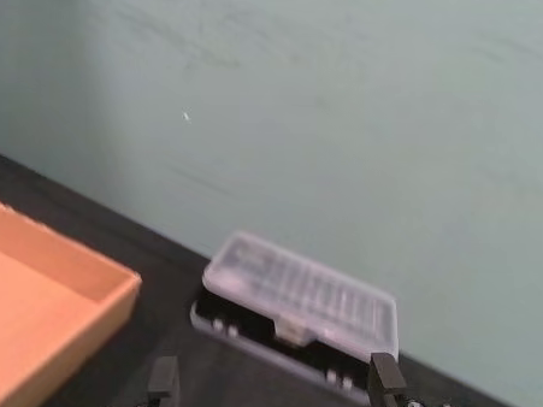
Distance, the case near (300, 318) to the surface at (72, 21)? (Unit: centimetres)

62.5 cm

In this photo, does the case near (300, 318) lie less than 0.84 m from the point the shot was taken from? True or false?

true

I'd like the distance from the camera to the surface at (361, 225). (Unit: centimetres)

68.8 cm

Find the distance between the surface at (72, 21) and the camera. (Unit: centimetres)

72.3 cm

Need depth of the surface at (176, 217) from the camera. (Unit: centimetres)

77.7 cm

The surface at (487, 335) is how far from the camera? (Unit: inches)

26.9 in

